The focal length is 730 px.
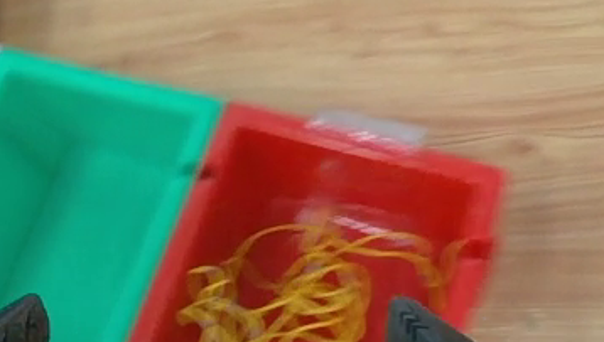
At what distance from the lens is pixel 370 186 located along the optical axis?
317 millimetres

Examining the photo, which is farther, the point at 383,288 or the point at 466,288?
the point at 383,288

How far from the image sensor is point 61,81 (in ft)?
1.085

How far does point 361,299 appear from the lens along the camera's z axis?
33.2 cm

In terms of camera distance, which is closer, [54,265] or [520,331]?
[520,331]

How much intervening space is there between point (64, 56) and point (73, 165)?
79 millimetres

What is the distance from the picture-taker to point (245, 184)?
1.076ft

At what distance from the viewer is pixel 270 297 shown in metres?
0.341

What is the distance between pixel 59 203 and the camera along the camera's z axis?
39.0cm

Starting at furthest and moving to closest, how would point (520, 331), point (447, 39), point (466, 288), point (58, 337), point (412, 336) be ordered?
point (447, 39) > point (58, 337) > point (520, 331) > point (466, 288) > point (412, 336)

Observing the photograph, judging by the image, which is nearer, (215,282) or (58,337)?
(215,282)

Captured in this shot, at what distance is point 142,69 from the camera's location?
0.424 m

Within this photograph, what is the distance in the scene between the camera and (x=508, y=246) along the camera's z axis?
0.350 m

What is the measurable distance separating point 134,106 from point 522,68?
0.200m

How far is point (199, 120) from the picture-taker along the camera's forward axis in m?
0.311

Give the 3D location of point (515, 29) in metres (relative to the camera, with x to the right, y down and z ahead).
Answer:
(0.112, -0.074, 0.398)

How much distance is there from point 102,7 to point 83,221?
0.143m

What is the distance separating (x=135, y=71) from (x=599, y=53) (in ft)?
0.825

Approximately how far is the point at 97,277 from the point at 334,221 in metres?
0.128

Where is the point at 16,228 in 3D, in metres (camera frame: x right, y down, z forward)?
(-0.152, 0.030, 0.372)

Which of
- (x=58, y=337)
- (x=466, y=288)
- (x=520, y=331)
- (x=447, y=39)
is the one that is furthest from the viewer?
(x=447, y=39)

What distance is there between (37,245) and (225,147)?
145 mm

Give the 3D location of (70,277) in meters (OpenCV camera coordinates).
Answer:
(-0.123, 0.056, 0.372)
